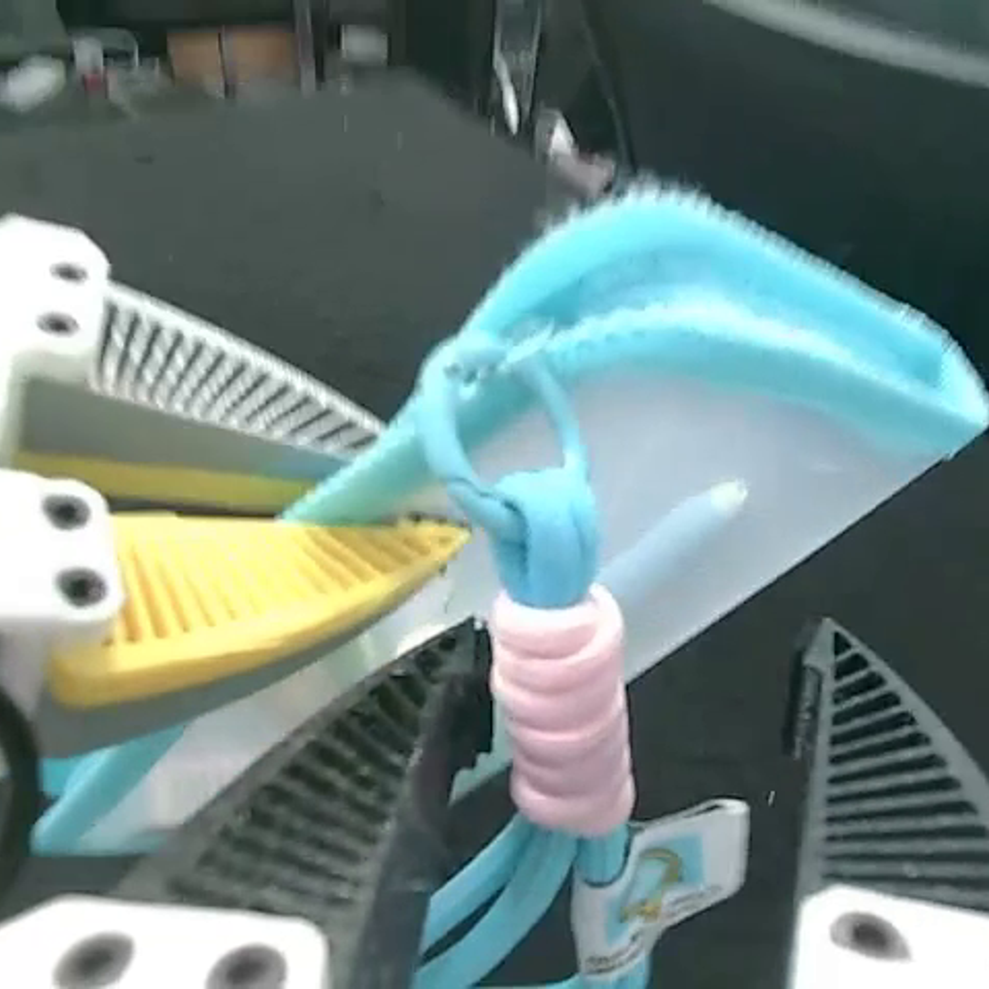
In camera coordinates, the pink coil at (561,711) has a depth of 119 millimetres.
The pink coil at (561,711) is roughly 17 millimetres across.
